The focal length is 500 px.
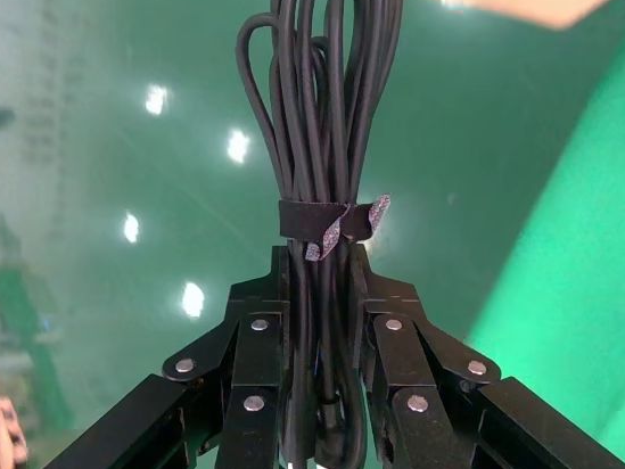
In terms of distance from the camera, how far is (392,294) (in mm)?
140

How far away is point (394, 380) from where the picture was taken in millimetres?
100

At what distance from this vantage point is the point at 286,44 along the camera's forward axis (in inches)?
5.34

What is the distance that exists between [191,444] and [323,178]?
0.079 m

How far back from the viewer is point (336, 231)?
142 millimetres

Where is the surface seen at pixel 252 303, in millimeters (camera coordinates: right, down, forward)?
(-17, 19, 134)

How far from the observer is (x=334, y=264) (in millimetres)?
149

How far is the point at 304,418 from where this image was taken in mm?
147

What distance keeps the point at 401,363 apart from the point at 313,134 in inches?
2.68

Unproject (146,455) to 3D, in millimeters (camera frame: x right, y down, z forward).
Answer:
(-31, 41, 88)

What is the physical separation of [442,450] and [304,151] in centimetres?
8.7

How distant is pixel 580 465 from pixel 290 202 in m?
0.093

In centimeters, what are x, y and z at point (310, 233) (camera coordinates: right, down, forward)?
(-0.1, 0.0, 14.1)

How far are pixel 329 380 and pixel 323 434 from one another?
0.017 metres

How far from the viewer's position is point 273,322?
0.402ft

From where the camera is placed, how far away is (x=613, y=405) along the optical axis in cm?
30.9

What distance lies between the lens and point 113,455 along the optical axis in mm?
80
